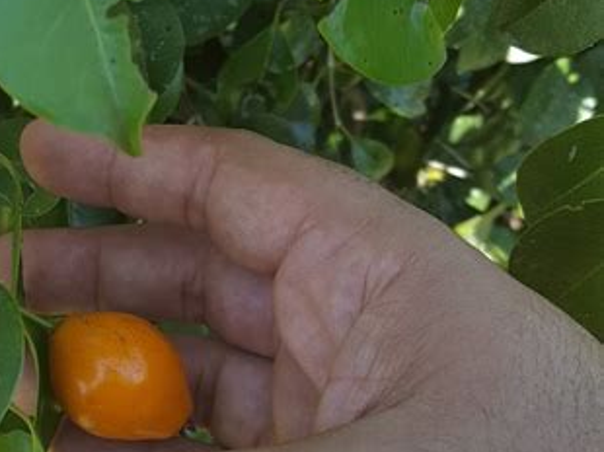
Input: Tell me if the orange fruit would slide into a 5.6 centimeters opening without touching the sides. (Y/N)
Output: Y
